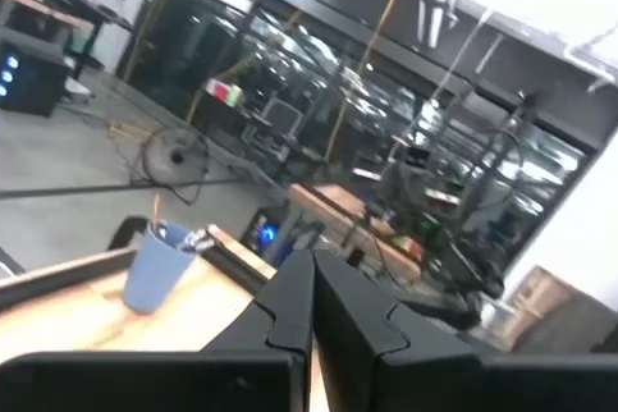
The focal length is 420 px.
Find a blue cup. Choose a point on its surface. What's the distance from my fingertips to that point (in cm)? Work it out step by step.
Where the fingertips would meet: at (318, 269), depth ≈ 11.0 cm
Blue cup: at (163, 262), depth ≈ 56.9 cm
Forward = object depth - fingertip depth = 56.9 - 11.0 = 45.9 cm
Right of the fingertips ≈ -17.1 cm
Down from the fingertips ≈ 7.1 cm
Distance = √(forward² + right² + down²) = √(45.9² + (-17.1)² + 7.1²) = 49.5 cm
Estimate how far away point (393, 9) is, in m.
4.551
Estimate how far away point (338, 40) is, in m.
4.709
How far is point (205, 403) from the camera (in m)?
0.036
